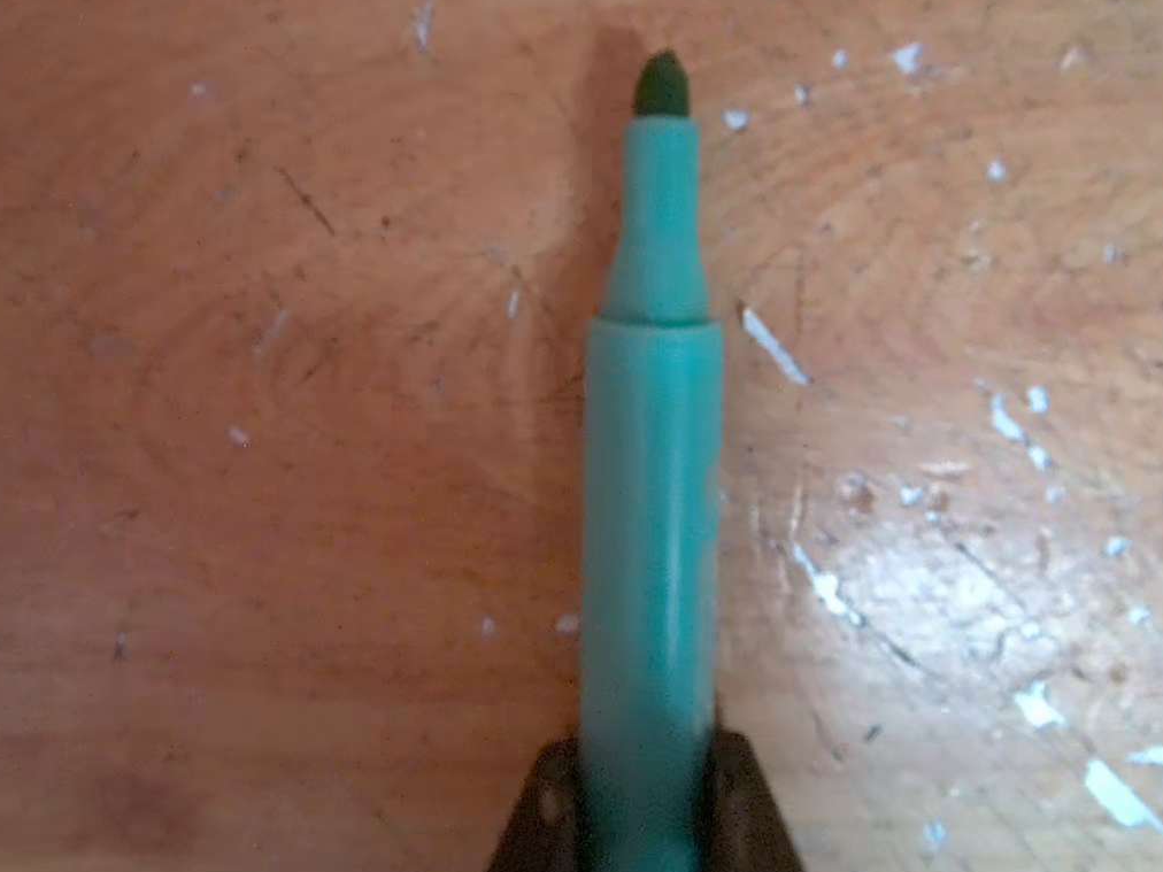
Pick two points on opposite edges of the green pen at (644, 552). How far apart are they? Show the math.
Real span ≈ 1.5 cm
Edges: (583, 552), (715, 554)
Apparent span = √((715 - 583)² + (554 - 552)²) = 132 px
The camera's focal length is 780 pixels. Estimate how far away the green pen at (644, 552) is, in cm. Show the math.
Depth = focal length × real span / apparent span = 780 × 1.5 / 132 = 8.9 cm
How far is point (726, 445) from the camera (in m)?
0.093
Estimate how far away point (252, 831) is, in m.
0.097
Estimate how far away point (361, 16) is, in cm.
8.6
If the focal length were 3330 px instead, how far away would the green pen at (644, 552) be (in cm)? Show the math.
Depth = focal length × real span / apparent span = 3330 × 1.5 / 132 = 37.8 cm
